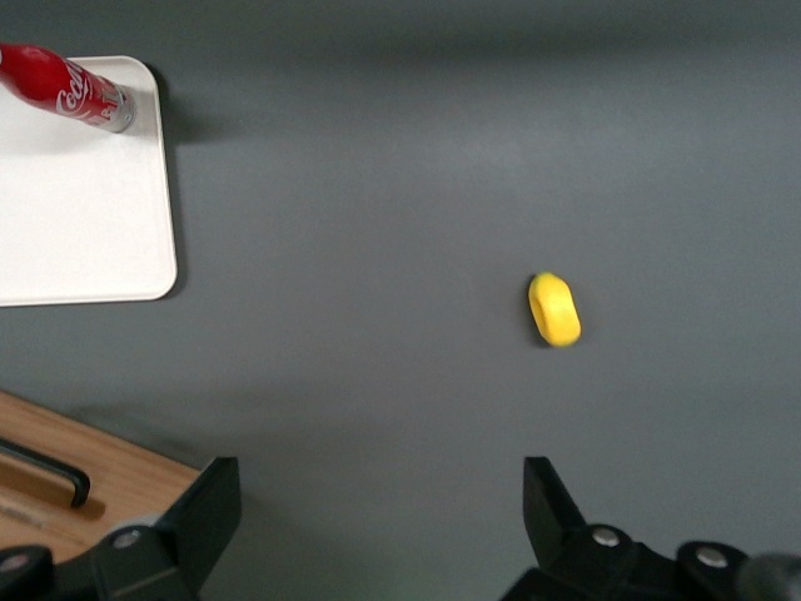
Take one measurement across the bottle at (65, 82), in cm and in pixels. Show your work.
Real span ≈ 4.8 cm
Endpoints: (51, 111), (75, 63)
Apparent span = √((75 - 51)² + (111 - 63)²) = 54 px
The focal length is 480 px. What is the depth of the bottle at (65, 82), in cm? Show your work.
Depth = focal length · real span / apparent span = 480 · 4.8 / 54 = 42.7 cm
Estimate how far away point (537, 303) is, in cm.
54.1
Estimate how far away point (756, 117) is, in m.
0.55
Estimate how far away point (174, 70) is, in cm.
52.9
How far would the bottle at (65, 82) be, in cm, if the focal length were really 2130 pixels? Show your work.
Depth = focal length · real span / apparent span = 2130 · 4.8 / 54 = 189.3 cm
